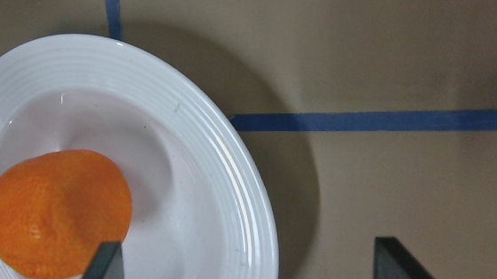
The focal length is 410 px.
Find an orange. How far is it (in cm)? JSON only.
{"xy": [58, 204], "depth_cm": 20.1}
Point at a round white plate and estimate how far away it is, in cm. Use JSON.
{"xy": [200, 250], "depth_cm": 24.0}
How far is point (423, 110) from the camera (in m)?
0.196
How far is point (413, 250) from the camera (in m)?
0.210
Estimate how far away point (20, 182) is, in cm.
20.9
